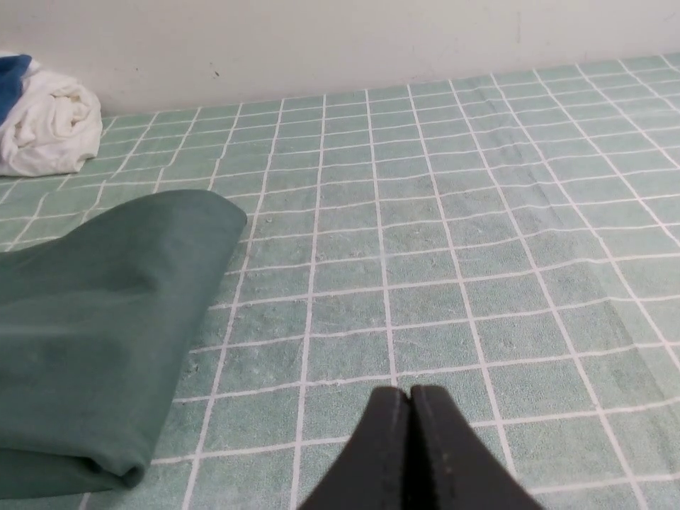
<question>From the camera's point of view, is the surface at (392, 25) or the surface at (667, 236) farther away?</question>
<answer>The surface at (392, 25), by depth.</answer>
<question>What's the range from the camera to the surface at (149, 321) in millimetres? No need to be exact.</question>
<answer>Estimated at 344 millimeters.</answer>
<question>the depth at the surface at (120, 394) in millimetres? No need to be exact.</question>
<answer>307 millimeters or so.</answer>
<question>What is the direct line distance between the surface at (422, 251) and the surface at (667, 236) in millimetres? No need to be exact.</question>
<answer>It's about 165 millimeters.</answer>
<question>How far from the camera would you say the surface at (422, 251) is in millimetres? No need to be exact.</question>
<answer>Maybe 445 millimeters.</answer>
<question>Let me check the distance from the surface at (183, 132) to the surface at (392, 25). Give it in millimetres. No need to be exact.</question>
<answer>Around 258 millimeters.</answer>
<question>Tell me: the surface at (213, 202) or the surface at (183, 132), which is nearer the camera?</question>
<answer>Going with the surface at (213, 202).</answer>
